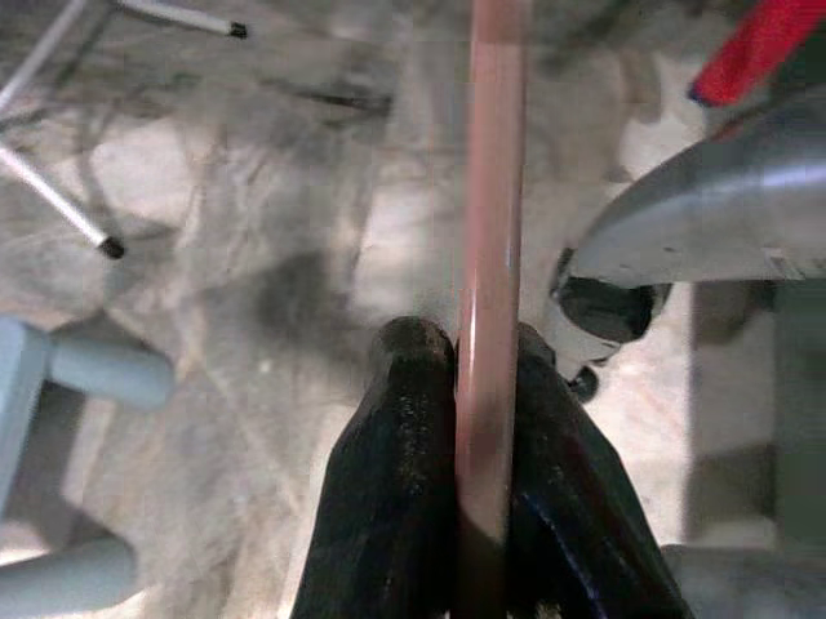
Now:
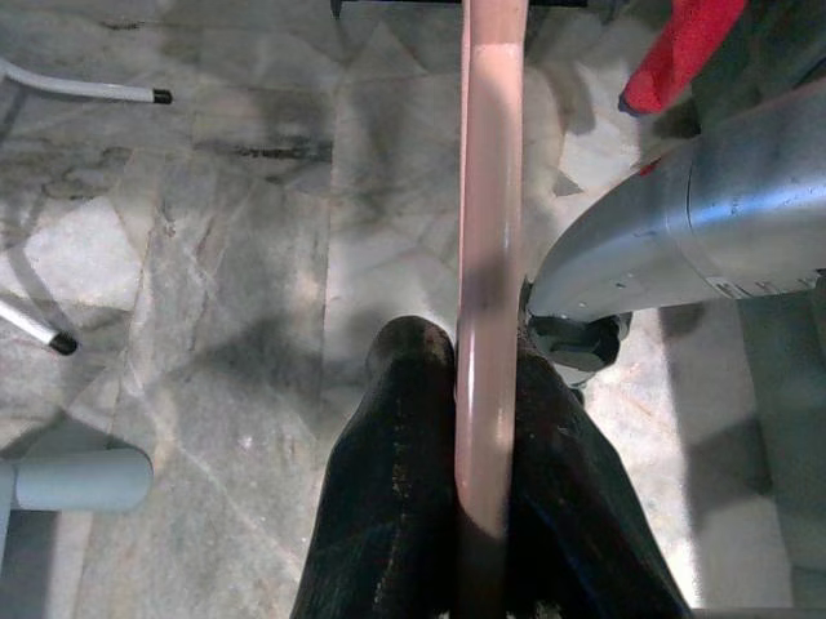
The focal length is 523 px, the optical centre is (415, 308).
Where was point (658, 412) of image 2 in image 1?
[673, 412]
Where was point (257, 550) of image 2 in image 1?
[257, 468]
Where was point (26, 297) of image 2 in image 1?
[86, 200]
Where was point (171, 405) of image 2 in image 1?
[200, 321]
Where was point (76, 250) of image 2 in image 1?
[137, 164]
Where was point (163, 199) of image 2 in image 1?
[223, 128]
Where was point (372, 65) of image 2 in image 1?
[445, 27]
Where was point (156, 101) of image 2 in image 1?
[232, 33]
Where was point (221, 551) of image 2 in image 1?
[224, 463]
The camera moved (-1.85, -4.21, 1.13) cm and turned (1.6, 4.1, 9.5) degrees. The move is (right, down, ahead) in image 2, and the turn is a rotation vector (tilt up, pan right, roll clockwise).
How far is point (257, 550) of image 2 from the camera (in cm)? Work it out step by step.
In image 1: (257, 468)
Lens distortion: small
Without the rotation = (257, 468) rotated by (-1.6, -4.1, -9.5) degrees = (245, 516)
Shift in y = 516 - 550 = -34 px
Pixels from centre = 516 - 308 = 208 px
Depth = (focal length * move down - pixels from centre * move ahead) / shift = (523 * (-4.21) - 208 * 1.13) / (-34) = (-2201.83 - 235.04) / (-34) = -2436.87 / (-34) = 71.7 cm
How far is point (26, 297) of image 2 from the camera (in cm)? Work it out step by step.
In image 1: (86, 200)
Lens distortion: small
Without the rotation = (86, 200) rotated by (-1.6, -4.1, -9.5) degrees = (20, 271)
Shift in y = 271 - 297 = -26 px
Pixels from centre = 271 - 308 = -37 px
Depth = (focal length * move down - pixels from centre * move ahead) / shift = (523 * (-4.21) - (-37) * 1.13) / (-26) = (-2201.83 - (-41.81)) / (-26) = -2160.02 / (-26) = 83.1 cm
